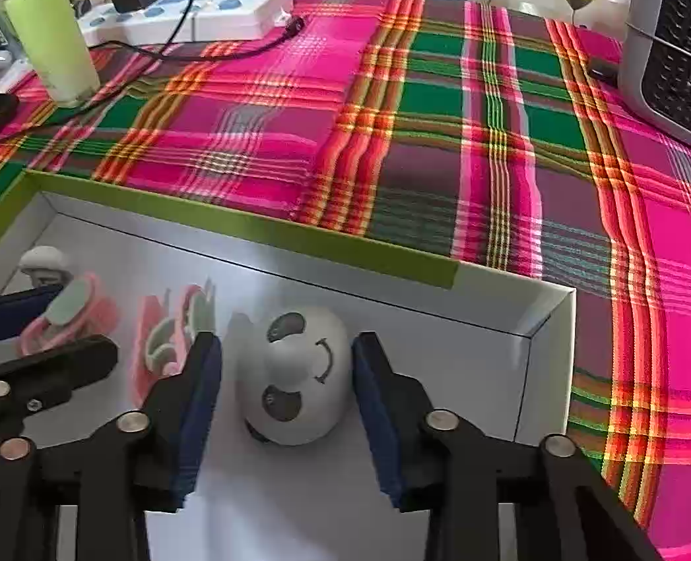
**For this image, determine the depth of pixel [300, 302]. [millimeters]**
About 148 mm.

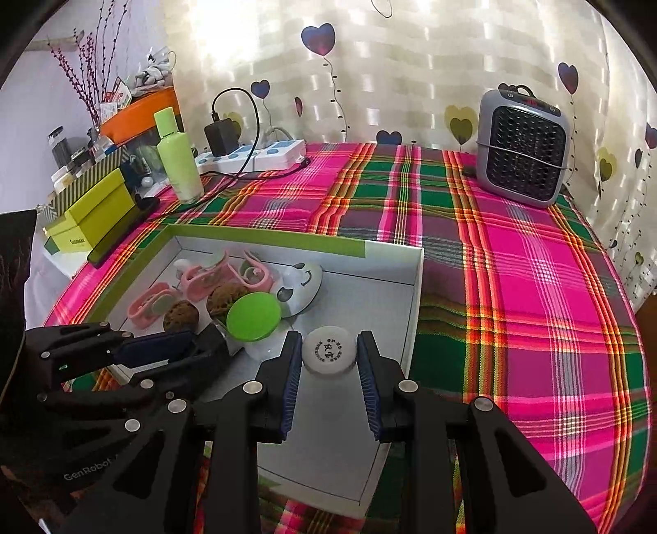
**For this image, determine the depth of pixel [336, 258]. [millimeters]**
About 177 mm.

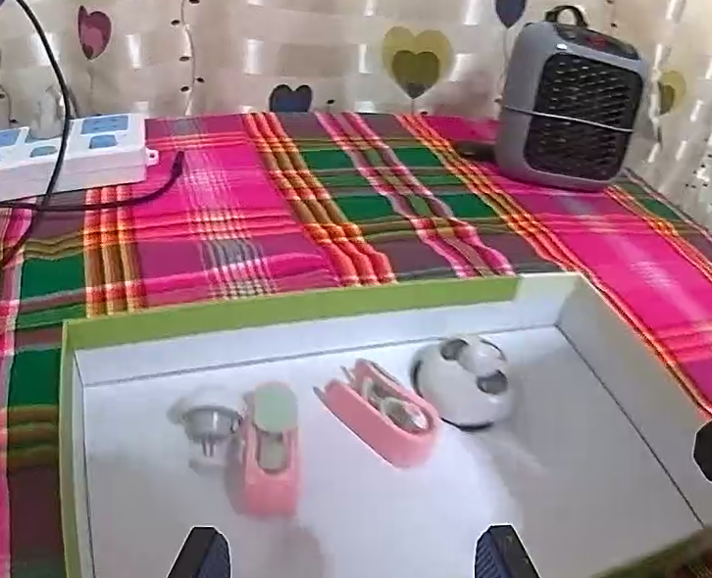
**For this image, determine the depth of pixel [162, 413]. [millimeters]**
About 226 mm.

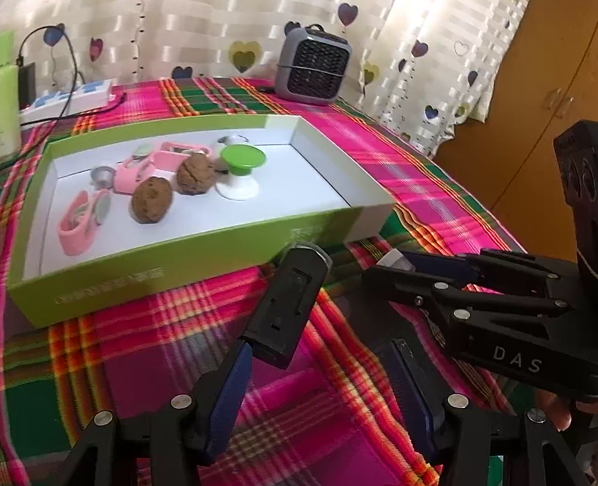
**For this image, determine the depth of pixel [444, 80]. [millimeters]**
About 727 mm.

